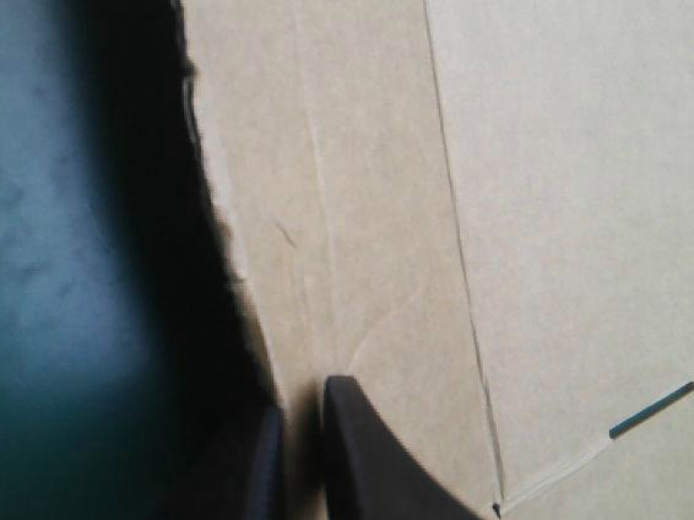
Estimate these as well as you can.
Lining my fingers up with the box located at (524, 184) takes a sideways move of 7.2 cm to the right.
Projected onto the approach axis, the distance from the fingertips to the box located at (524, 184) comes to 9.1 cm.
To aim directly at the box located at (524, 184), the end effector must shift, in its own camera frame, up.
